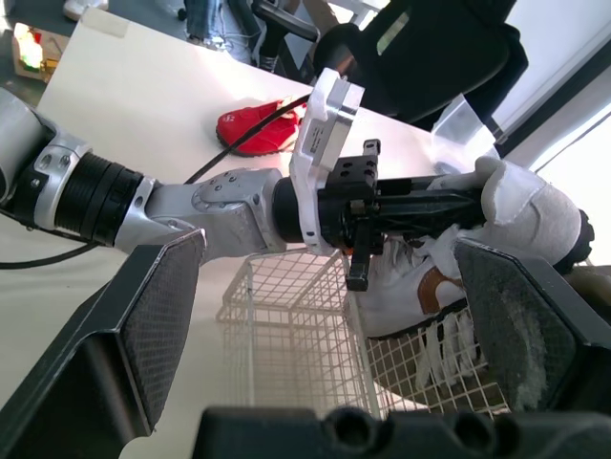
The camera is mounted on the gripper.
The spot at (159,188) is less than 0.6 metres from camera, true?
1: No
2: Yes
2

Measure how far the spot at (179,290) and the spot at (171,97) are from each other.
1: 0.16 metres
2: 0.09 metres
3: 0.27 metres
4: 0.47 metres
4

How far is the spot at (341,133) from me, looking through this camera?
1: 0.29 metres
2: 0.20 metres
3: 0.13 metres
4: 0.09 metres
2

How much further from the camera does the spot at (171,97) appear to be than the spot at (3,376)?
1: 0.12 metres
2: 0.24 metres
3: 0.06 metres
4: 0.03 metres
2

